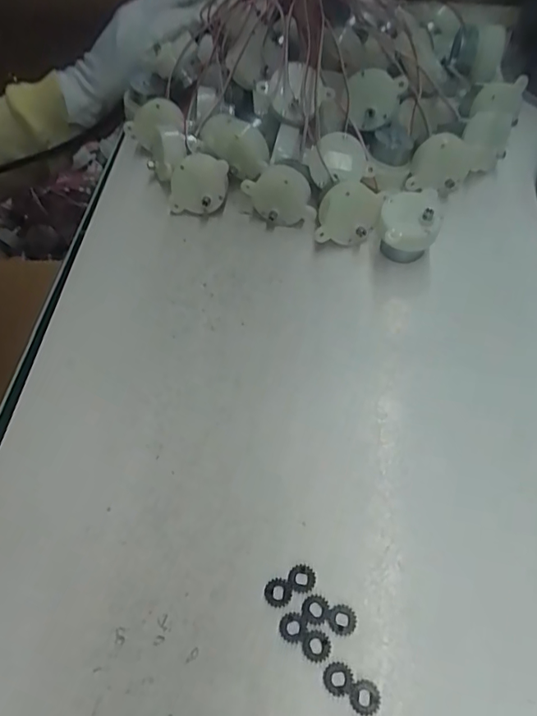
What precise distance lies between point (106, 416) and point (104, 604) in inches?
3.18

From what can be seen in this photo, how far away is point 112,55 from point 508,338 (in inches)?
12.72

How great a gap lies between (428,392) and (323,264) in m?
0.094

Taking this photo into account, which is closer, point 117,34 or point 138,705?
point 138,705

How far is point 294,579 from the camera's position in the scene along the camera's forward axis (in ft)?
0.654

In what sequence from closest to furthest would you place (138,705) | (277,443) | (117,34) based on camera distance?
1. (138,705)
2. (277,443)
3. (117,34)

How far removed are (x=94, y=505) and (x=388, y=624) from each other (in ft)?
0.419

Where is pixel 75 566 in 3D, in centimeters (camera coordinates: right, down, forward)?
(-7.8, 8.4, 20.6)

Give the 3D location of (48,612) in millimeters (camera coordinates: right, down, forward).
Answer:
(-86, 99, 198)

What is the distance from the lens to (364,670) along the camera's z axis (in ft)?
0.599

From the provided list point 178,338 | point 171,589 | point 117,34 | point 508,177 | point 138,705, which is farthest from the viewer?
point 117,34

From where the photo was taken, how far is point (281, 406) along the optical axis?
239mm

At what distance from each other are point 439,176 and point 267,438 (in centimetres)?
18.0

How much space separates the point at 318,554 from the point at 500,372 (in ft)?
0.411

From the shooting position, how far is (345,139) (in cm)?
28.0

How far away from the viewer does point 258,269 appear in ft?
0.940

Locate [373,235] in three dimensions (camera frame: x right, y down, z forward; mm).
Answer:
(58, -68, 284)

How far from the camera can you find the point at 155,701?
0.595 ft

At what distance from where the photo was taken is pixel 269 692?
0.181m

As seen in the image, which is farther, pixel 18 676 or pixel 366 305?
pixel 366 305

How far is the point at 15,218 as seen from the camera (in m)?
0.568

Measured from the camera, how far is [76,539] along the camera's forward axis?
0.212 metres

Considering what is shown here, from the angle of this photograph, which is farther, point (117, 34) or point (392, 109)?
point (117, 34)
